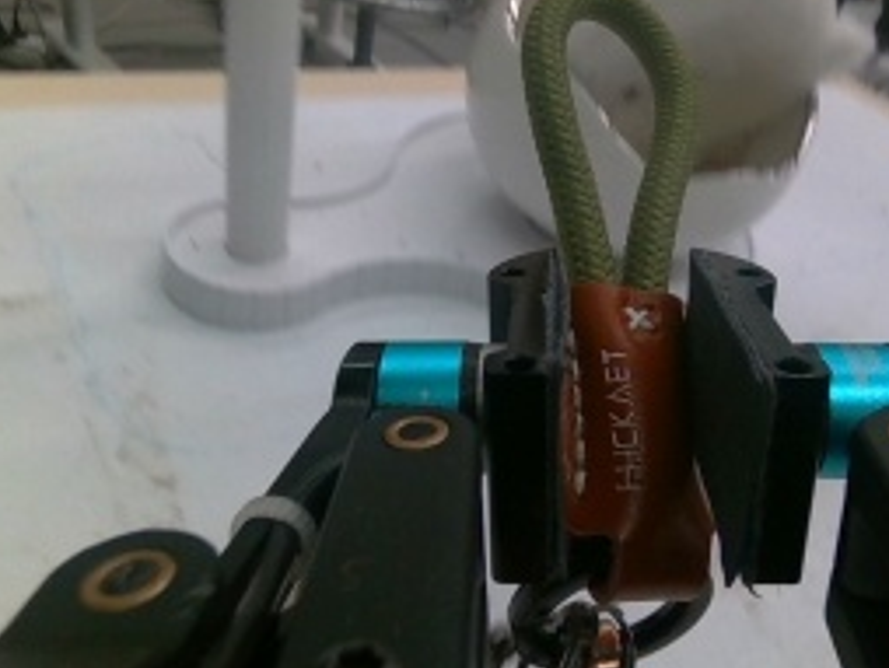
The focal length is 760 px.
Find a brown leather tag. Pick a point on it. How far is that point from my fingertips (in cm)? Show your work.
Where the fingertips would meet: at (621, 361), depth ≈ 11.4 cm
Brown leather tag: at (635, 501), depth ≈ 9.2 cm
Ahead = object depth - fingertip depth = 9.2 - 11.4 = -2.2 cm
Right of the fingertips ≈ 0.0 cm
Down from the fingertips ≈ 1.6 cm
Straight-line distance = √(ahead² + right² + down²) = √((-2.2)² + 0.0² + 1.6²) = 2.7 cm
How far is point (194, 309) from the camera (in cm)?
24.4
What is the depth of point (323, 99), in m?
0.379
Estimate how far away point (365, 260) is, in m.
0.271
